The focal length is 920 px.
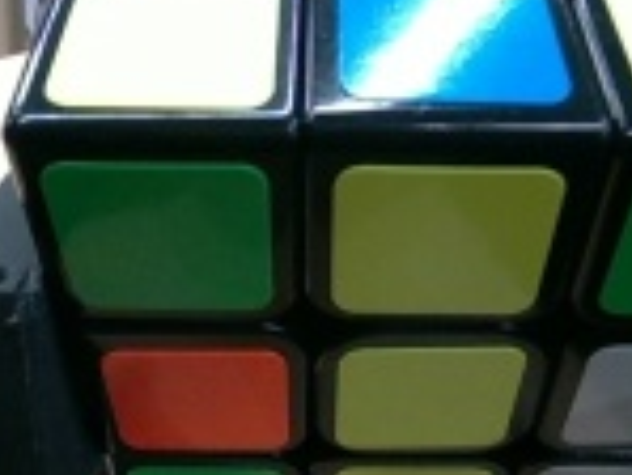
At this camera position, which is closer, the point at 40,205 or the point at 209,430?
the point at 40,205

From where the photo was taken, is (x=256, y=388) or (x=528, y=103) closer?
(x=528, y=103)

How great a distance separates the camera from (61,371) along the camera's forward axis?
0.269 ft

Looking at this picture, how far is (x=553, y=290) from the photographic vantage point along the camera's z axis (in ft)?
0.25

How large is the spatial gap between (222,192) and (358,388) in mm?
27

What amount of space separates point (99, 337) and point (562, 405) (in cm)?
4.3

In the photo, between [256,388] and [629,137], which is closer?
[629,137]

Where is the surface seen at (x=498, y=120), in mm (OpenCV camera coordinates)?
(13, -8, 65)

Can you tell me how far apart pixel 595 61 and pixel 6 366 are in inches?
2.05

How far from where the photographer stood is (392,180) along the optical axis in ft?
0.22

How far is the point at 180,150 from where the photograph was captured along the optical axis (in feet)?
0.22

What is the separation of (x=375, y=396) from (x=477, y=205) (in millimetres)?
25

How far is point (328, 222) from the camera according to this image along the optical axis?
71 mm

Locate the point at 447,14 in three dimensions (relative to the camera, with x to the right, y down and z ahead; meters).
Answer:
(0.010, -0.018, 0.073)

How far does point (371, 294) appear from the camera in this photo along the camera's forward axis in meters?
0.08

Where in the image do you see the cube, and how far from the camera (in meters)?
[439, 176], 0.067 meters

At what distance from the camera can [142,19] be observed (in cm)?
7.3

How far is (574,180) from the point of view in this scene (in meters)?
0.07
